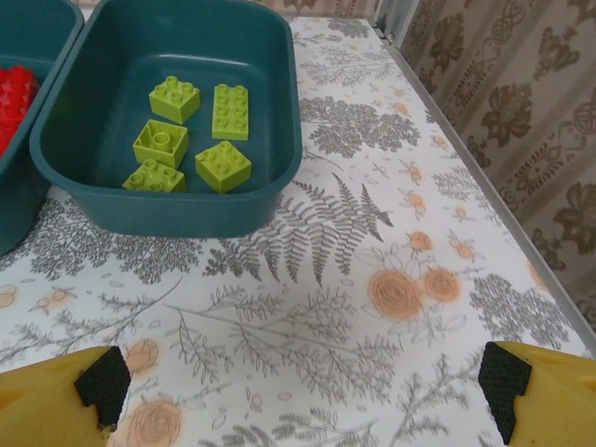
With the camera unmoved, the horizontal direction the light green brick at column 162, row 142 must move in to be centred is right.
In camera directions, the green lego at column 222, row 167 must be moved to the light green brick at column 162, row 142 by 5.1 centimetres left, 2.2 centimetres up and 1.2 centimetres forward.
